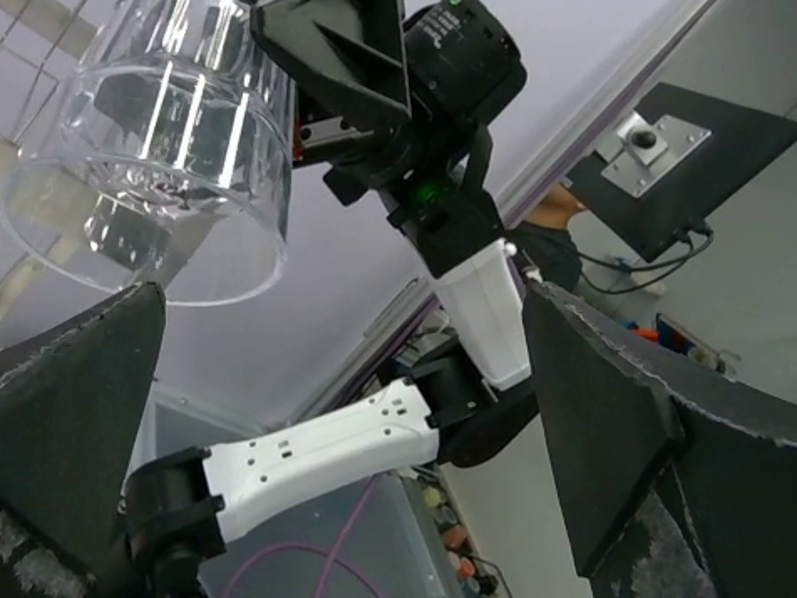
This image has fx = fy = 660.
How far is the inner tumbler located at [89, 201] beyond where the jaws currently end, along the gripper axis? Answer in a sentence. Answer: It's 5.5 cm.
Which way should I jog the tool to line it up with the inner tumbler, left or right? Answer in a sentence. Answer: It's left for the inner tumbler.
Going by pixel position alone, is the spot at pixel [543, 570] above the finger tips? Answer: No.
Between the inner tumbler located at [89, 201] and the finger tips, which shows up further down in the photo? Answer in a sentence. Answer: In the photo, the finger tips appear further down.
